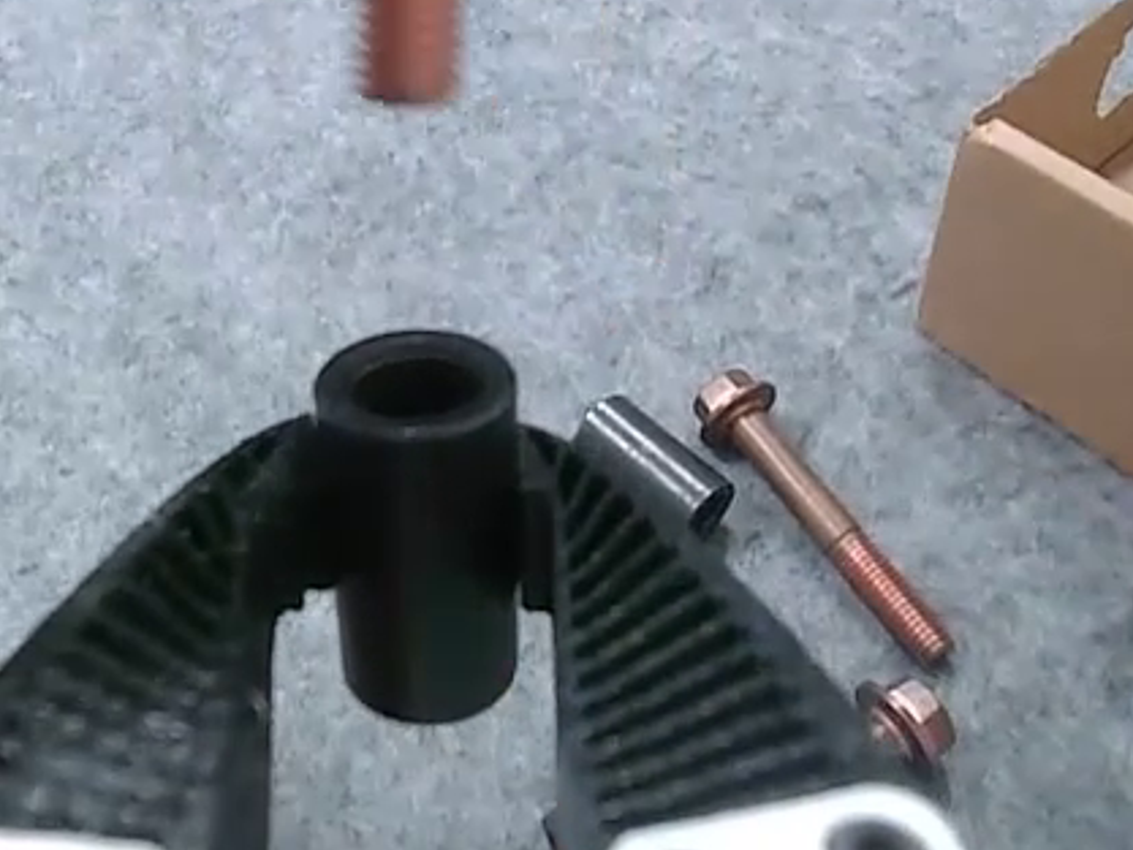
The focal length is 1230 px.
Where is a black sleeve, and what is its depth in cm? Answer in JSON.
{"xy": [419, 530], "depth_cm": 12.2}
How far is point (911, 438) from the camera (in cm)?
27.5
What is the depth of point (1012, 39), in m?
0.362
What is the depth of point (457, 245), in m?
0.330
